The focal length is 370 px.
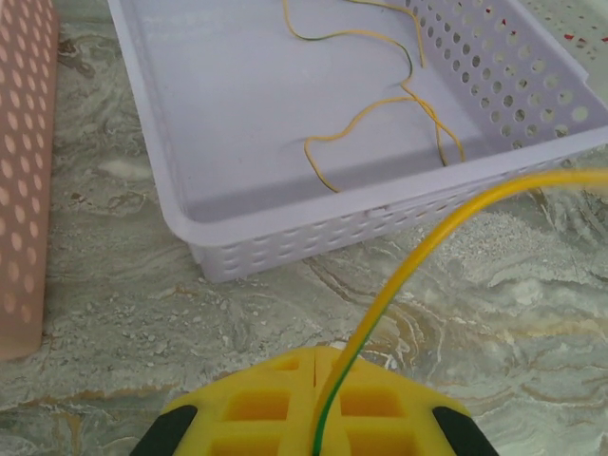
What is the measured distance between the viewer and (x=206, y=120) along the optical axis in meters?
0.265

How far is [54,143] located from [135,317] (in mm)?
134

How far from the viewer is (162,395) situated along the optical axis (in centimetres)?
18.3

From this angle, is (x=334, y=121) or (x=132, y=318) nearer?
(x=132, y=318)

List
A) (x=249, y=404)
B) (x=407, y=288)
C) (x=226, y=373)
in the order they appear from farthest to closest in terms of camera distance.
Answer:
1. (x=407, y=288)
2. (x=226, y=373)
3. (x=249, y=404)

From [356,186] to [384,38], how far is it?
0.562 ft

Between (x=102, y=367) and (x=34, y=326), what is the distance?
0.037 m

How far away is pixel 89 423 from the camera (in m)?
0.173

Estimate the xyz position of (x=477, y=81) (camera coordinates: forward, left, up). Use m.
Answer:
(0.291, -0.133, 0.116)

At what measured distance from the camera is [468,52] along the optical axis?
0.292 meters

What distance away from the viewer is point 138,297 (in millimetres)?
204

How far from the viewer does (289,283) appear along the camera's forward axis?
0.220 m

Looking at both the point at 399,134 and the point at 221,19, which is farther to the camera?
the point at 221,19

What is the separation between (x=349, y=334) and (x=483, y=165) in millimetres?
114

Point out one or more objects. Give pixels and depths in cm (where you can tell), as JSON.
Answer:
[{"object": "lilac basket", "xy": [284, 249], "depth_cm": 19.5}, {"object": "yellow cable", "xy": [427, 249]}]

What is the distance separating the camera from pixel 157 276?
0.691ft

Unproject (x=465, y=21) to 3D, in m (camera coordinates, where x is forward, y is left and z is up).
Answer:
(0.292, -0.125, 0.164)

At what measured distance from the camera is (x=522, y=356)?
22.0cm
